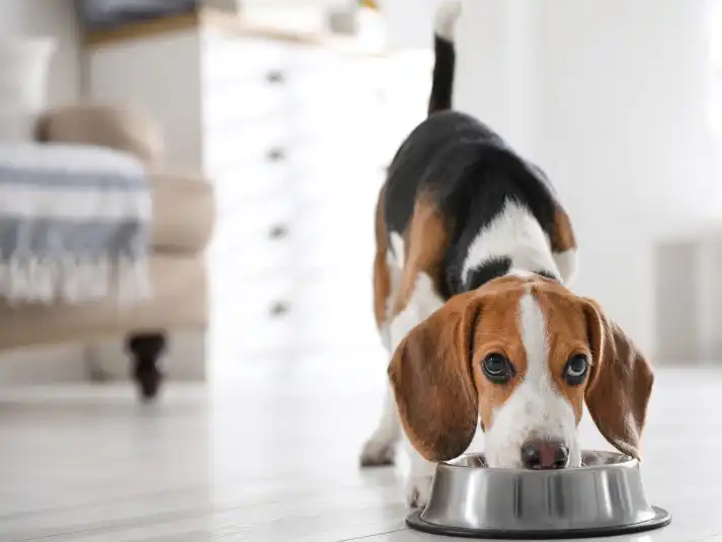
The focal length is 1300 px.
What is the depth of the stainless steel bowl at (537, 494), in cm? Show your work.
Edge pixels: (405, 519), (667, 512)
Physical span ≈ 24.9 cm
Span in pixels = √((667 - 405)² + (519 - 512)²) = 262 px
Depth = focal length · physical span / span in pixels = 1300 · 24.9 / 262 = 123.5 cm
